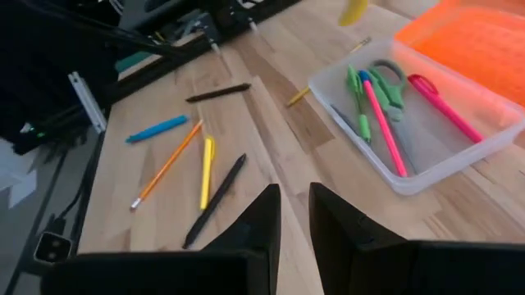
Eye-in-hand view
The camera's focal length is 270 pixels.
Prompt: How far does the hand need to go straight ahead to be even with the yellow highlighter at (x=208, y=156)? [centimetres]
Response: 27.3 cm

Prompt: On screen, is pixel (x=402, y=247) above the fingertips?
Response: no

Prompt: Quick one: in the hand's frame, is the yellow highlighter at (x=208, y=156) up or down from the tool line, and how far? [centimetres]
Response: down 9.5 cm

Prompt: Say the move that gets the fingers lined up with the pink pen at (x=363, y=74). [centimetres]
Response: right 12.0 cm; up 2.3 cm

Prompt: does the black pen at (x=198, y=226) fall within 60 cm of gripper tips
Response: yes

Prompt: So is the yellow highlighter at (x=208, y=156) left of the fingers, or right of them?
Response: left

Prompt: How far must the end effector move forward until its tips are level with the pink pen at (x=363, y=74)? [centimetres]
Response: 27.6 cm

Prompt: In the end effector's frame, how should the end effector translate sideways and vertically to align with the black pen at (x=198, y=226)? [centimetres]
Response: left 9.5 cm; down 14.8 cm

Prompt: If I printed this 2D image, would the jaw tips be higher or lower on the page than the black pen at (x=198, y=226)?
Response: higher

